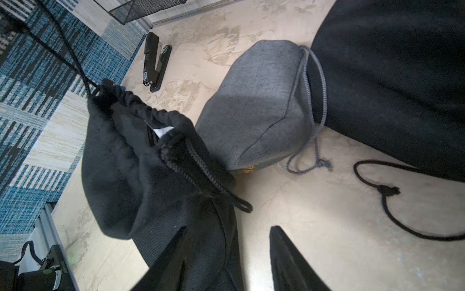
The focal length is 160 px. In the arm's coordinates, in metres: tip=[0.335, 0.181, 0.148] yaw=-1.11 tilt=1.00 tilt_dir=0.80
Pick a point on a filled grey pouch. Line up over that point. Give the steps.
Filled grey pouch: pixel (259, 101)
Spot straight below the gripper: (282, 233)
Offset right in the picture ≈ 0.004 m
Offset up in the picture ≈ 0.143 m
Picture right, in the arm's axes = (cos(yaw), sin(yaw)) = (cos(-1.11), sin(-1.11)) = (0.445, -0.896)
Picture up, in the arm's axes = (-sin(yaw), cos(yaw)) = (0.896, 0.445)
Move = offset right * picture right + offset up * picture up = 0.004 * (0.445, -0.896) + 0.143 * (0.896, 0.445) = (0.130, 0.060) m
Target = tip + move = (0.335, 0.181) + (0.130, 0.060) = (0.465, 0.241) m
Distance to move = sqrt(0.130^2 + 0.060^2) = 0.143 m
Lined up before the move (within 0.02 m)? 0.143 >= 0.02, so no
